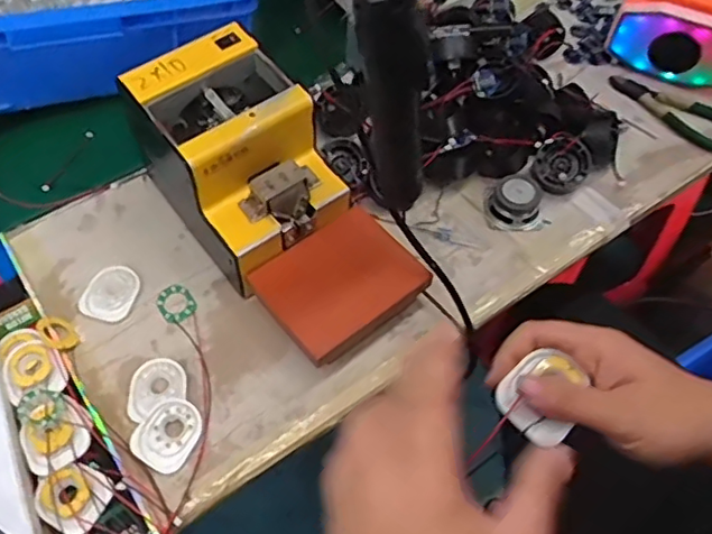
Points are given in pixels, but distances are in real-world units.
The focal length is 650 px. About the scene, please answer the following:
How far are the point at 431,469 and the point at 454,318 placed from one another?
0.885 ft

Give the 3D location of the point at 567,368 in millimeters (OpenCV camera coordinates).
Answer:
(133, 64, 419)

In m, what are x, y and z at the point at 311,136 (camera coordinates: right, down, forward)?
(-0.041, -0.118, 0.588)

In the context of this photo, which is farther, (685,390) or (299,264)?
(299,264)

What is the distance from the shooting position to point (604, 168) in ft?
2.224

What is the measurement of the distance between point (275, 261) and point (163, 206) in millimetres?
162

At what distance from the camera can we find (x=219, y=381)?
0.566m

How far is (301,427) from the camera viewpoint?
54.0cm

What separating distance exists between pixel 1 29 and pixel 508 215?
520 mm

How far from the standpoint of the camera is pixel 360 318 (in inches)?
21.99

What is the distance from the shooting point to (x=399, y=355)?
0.581 m

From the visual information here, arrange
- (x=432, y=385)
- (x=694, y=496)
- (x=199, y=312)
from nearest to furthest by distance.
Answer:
(x=432, y=385) → (x=694, y=496) → (x=199, y=312)

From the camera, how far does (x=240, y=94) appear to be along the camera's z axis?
610 mm

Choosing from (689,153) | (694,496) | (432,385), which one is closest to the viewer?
(432,385)

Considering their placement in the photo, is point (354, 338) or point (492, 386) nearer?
point (492, 386)

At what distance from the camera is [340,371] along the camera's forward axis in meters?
0.569

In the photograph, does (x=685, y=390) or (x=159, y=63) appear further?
(x=159, y=63)

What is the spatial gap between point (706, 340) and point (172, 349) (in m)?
0.963

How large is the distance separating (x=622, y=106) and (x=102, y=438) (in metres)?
0.633

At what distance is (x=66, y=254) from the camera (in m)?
0.623

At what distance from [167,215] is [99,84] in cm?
17.3

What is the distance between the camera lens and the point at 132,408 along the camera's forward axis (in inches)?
21.52

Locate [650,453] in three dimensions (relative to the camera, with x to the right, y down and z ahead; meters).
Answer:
(0.172, 0.109, 0.392)
